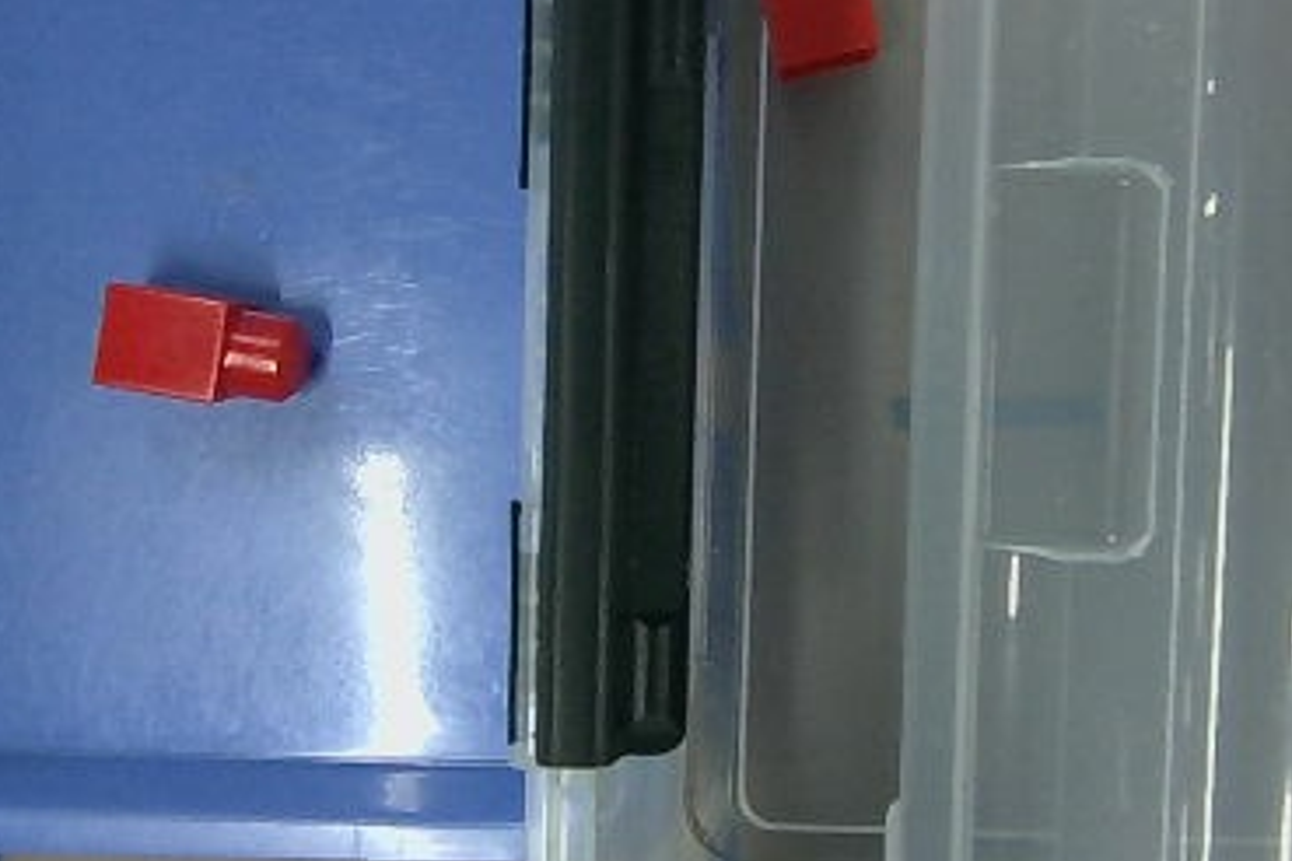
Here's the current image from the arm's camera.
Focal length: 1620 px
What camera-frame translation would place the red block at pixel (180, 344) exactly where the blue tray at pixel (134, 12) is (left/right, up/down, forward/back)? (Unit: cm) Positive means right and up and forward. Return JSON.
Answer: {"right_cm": -2.3, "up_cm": 10.5, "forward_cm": 2.5}
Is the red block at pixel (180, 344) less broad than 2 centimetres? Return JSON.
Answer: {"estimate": false}
